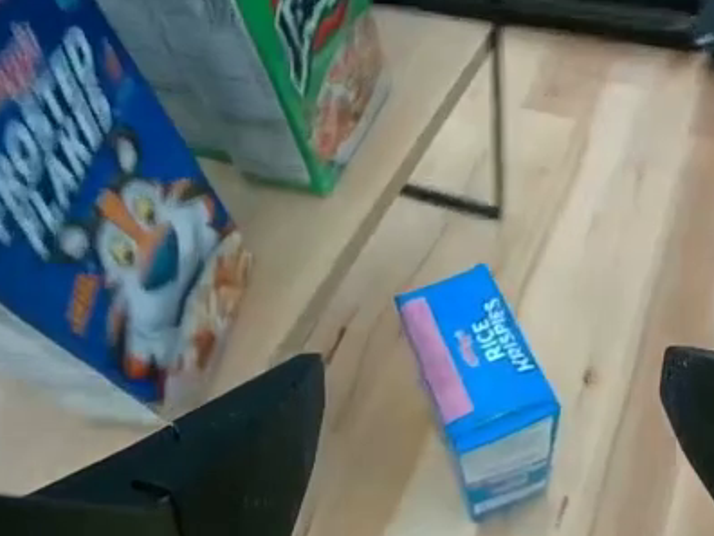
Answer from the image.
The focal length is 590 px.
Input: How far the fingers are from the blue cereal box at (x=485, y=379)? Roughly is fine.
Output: 11 cm
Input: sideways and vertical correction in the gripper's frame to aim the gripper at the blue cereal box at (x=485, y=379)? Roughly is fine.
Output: right 1 cm and down 6 cm
